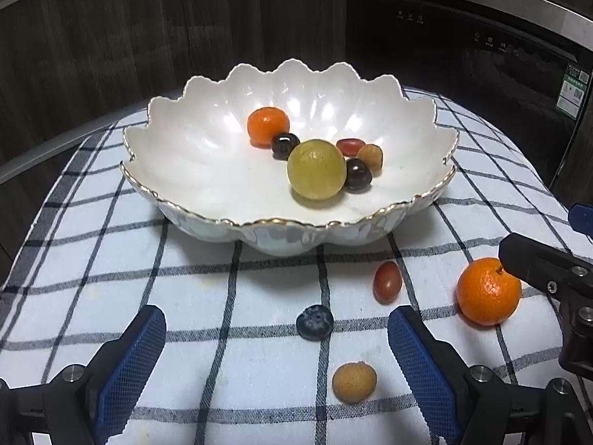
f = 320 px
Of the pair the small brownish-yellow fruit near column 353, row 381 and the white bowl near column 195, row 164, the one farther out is the white bowl.
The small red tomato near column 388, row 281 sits 19.1 cm from the camera.
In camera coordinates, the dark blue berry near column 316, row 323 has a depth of 17.5 cm.
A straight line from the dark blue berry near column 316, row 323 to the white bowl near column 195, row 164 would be 19.9 cm long.
